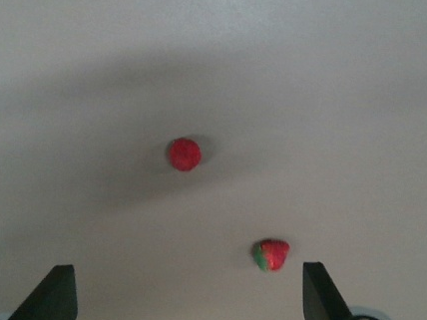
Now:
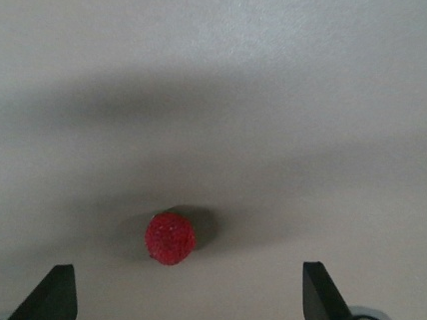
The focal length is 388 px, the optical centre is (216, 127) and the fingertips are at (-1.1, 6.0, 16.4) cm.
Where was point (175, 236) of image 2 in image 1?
[186, 153]
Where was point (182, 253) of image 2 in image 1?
[194, 163]
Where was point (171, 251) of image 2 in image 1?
[185, 162]
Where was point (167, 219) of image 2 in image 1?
[181, 143]
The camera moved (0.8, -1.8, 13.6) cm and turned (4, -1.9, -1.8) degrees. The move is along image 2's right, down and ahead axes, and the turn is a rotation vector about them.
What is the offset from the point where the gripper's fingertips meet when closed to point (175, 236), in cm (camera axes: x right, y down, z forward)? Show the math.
Same point in image 1: (186, 153)
Lens distortion: small
Corrected for the turn = (186, 153) rotated by (-4, 1.9, 1.8) degrees = (198, 180)
Shift in y = 180 − 236 = -56 px
Pixels from centre = 180 − 127 = 53 px
Depth = (focal length × move down − pixels from centre × move ahead) / shift = (388 × (-1.8) − 53 × 13.6) / (-56) = (-698.4 − 720.8) / (-56) = -1419.2 / (-56) = 25.3 cm
Right of the camera = (x − centre x) × depth / focal length = (175 − 216) × 25.3 / 388 = -2.7 cm
Down from the camera = (y − centre y) × depth / focal length = (236 − 127) × 25.3 / 388 = 7.1 cm
Offset = (right, down, depth) − fingertips = (-2.7, 7.1, 25.3) − (-1.1, 6.0, 16.4) = (-1.6, 1.1, 8.9) cm
Between the fingers? no
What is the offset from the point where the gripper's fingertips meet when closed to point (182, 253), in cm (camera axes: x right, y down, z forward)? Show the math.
Same point in image 1: (194, 163)
Lens distortion: small
Corrected for the turn = (194, 163) rotated by (-4, 1.9, 1.8) degrees = (205, 190)
Shift in y = 190 − 253 = -63 px
Pixels from centre = 190 − 127 = 63 px
Depth = (focal length × move down − pixels from centre × move ahead) / shift = (388 × (-1.8) − 63 × 13.6) / (-63) = (-698.4 − 856.8) / (-63) = -1555.2 / (-63) = 24.7 cm
Right of the camera = (x − centre x) × depth / focal length = (182 − 216) × 24.7 / 388 = -2.2 cm
Down from the camera = (y − centre y) × depth / focal length = (253 − 127) × 24.7 / 388 = 8.0 cm
Offset = (right, down, depth) − fingertips = (-2.2, 8.0, 24.7) − (-1.1, 6.0, 16.4) = (-1.1, 2.0, 8.3) cm
Between the fingers? no
